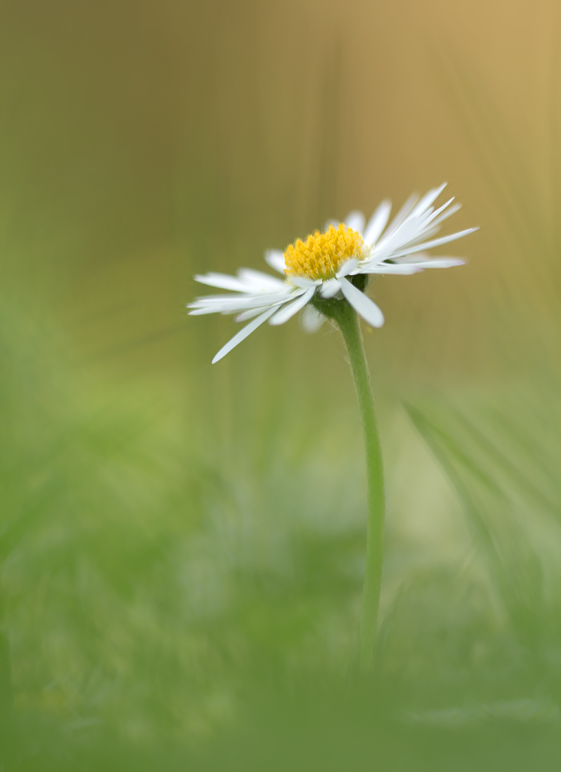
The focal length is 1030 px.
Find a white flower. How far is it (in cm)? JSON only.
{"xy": [333, 266], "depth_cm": 9.2}
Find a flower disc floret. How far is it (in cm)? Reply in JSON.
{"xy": [323, 253], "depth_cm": 9.3}
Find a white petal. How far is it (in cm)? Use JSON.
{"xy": [239, 302], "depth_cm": 8.6}
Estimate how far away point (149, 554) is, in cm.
8.2
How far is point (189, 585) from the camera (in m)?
0.085
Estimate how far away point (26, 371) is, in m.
0.095
